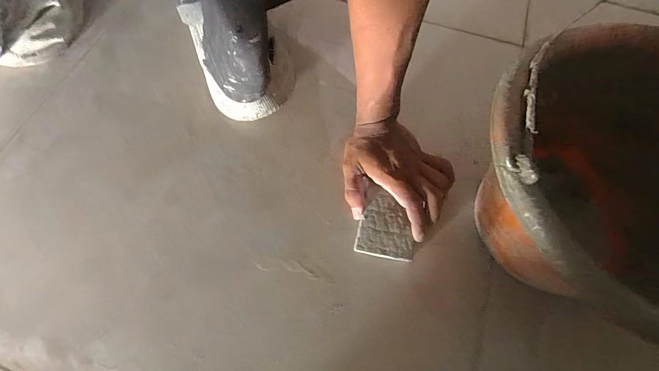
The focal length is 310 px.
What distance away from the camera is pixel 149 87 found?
0.42 meters

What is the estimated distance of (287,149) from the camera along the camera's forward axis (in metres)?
0.40

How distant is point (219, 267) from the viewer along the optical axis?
1.117ft

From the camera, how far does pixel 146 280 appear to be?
32.9 centimetres

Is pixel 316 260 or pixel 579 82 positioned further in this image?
pixel 579 82

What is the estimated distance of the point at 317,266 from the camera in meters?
0.34

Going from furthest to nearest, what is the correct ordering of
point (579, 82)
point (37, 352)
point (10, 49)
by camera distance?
point (579, 82) > point (10, 49) > point (37, 352)

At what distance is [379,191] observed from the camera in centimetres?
35.8

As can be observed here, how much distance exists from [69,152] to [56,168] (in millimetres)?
24

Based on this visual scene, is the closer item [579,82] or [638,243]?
[638,243]

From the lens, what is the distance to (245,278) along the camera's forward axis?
13.22 inches

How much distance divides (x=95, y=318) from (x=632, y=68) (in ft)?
2.33

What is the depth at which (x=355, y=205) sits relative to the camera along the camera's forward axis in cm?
35.1

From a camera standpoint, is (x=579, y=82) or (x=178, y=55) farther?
(x=579, y=82)

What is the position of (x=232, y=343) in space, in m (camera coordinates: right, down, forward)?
(-0.096, 0.156, 0.312)

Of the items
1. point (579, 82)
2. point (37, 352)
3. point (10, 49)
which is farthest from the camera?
point (579, 82)

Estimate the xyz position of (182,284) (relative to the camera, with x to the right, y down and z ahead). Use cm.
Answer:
(-15.4, 10.3, 33.0)

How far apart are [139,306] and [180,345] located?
60 mm

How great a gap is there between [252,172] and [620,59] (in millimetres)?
537

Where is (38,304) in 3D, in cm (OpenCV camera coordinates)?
(-29.7, 12.1, 32.1)

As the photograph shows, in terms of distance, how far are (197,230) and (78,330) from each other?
14.3 cm

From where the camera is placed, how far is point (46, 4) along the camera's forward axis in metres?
0.42

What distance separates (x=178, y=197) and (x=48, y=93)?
0.25m
